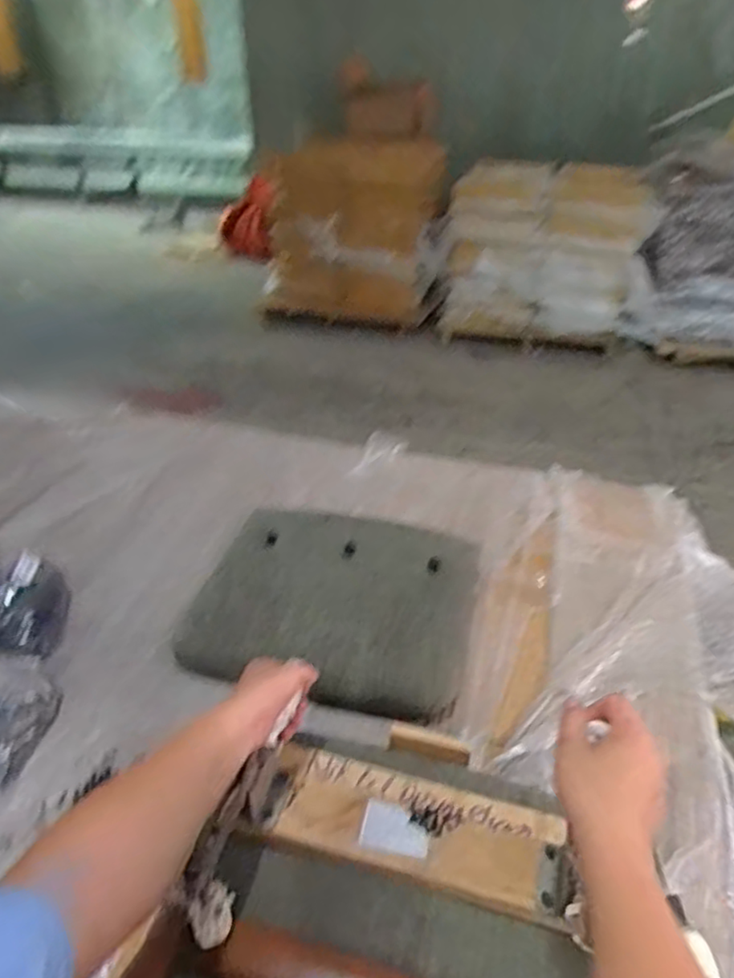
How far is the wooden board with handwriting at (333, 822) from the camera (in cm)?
68.5
